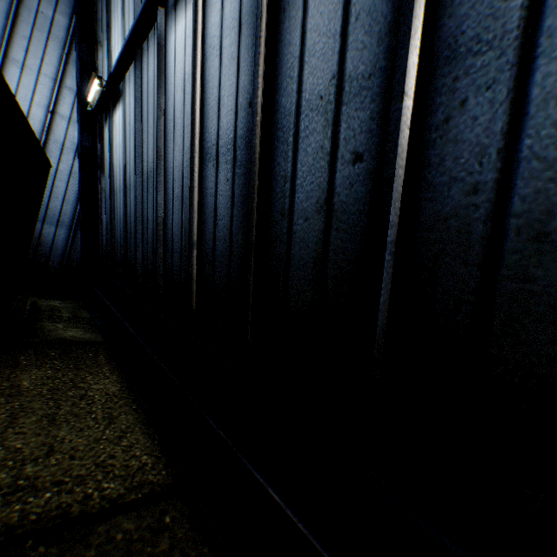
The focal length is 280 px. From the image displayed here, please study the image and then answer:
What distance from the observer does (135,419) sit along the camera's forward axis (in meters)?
3.60

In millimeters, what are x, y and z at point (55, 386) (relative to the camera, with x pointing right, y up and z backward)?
(-3137, -1523, -3914)

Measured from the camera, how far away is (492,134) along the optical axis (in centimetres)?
133

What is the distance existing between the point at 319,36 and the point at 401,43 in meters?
0.85

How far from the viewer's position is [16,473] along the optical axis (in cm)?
244

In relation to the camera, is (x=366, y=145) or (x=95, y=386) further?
(x=95, y=386)

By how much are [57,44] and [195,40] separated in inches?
353

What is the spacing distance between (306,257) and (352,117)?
104 cm

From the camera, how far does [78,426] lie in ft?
10.6

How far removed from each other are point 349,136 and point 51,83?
37.6 feet

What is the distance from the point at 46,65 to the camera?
340 inches

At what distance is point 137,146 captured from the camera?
19.0 feet

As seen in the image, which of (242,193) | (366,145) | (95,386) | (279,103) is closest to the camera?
(366,145)

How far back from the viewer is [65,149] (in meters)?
9.20

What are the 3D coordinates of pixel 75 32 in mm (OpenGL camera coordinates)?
(-6527, 7897, -8945)

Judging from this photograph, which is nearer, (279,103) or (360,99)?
(360,99)

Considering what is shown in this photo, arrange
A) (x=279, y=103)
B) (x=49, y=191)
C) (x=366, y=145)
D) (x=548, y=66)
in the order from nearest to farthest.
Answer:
(x=548, y=66) → (x=366, y=145) → (x=279, y=103) → (x=49, y=191)

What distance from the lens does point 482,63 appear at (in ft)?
4.44

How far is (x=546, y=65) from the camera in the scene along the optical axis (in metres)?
1.19

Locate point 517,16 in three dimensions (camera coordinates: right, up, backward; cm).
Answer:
(107, 118, -125)

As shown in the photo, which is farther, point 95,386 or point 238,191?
point 95,386

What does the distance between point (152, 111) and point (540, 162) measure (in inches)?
231

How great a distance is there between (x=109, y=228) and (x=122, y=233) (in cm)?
189
